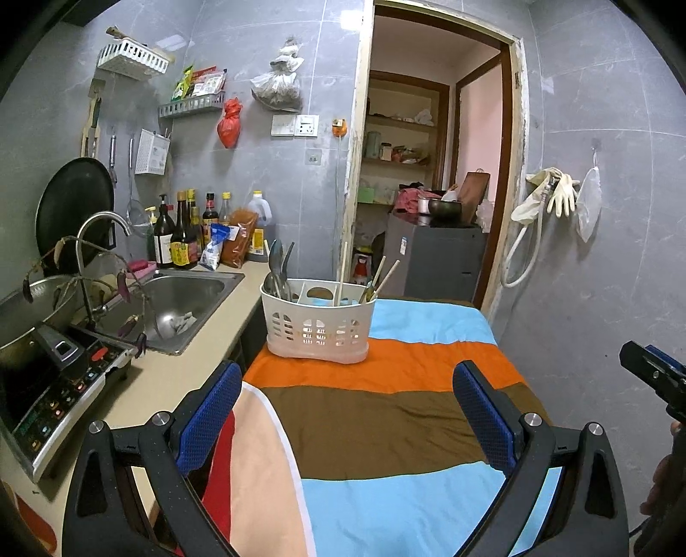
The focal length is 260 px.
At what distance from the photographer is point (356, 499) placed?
0.220 meters

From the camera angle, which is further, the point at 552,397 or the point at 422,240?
the point at 422,240

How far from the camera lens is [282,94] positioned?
693mm

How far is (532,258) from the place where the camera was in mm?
922

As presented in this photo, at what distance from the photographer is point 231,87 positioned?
28.76 inches

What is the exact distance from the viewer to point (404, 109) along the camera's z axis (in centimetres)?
191.1

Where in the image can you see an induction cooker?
[59, 385]

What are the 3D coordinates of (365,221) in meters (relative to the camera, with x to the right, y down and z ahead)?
(0.177, -0.585, 2.222)

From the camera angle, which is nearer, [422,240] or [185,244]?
[185,244]

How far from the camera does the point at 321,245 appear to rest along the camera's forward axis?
1.006m

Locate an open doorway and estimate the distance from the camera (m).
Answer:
[433,163], 2.034 m

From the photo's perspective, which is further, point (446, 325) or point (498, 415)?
point (446, 325)

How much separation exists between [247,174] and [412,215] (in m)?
1.197

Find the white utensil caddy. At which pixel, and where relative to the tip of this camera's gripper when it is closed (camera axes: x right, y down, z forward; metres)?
(319,319), offset (-0.039, 0.013, 0.278)

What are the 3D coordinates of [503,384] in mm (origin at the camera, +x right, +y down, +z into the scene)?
(305, 184, 417)

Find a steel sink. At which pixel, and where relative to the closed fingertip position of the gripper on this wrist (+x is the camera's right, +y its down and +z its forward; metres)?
[180, 309], offset (-0.560, 0.033, 0.640)

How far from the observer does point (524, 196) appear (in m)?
0.916

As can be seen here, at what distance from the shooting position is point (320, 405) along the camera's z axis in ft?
1.171

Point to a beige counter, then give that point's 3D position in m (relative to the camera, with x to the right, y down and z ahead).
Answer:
(188,368), at (-0.269, 0.136, 0.382)

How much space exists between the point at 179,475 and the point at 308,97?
3.458ft

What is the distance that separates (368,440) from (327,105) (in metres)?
1.003

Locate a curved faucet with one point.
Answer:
(79, 248)

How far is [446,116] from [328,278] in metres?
1.885
